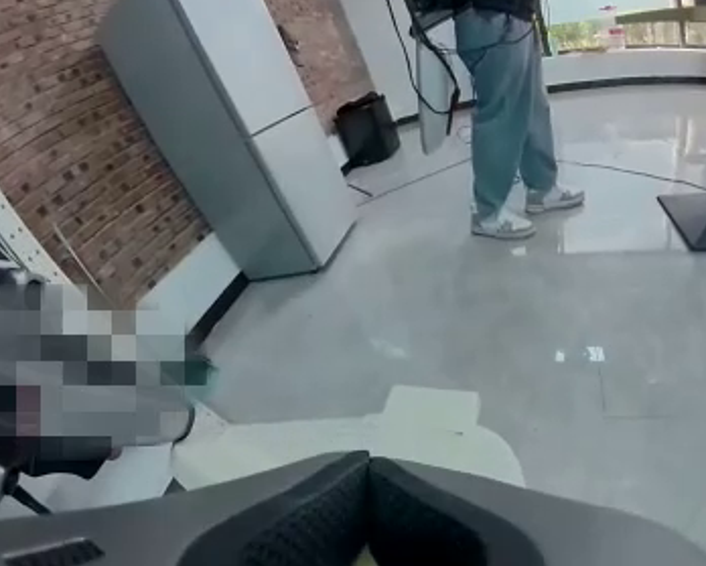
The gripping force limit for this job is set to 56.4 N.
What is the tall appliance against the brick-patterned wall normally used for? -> It is normally used to keep food and drinks cold.
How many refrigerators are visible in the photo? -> One refrigerator.
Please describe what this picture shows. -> The picture shows a tilted view of a room with a glossy grey floor, where a person stands near a tall refrigerator set against a brick-patterned wall.
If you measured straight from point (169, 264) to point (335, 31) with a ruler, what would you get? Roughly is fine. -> 2.87 m
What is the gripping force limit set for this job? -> 56.4 N.
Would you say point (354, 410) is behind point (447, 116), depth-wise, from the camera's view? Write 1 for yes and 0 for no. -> 0
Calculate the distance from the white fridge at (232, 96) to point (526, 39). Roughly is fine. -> Best guess: 0.98 m.
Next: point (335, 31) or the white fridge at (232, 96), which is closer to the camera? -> The nearer one is the white fridge at (232, 96).
